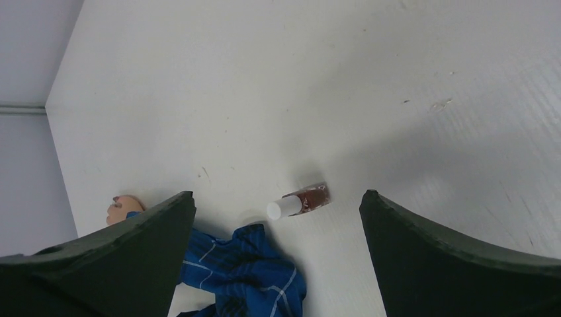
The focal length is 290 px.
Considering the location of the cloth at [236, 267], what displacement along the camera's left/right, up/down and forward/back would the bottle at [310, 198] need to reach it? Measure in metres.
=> Left: 0.075 m / down: 0.083 m / forward: 0.053 m.
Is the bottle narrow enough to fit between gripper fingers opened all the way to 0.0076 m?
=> No.
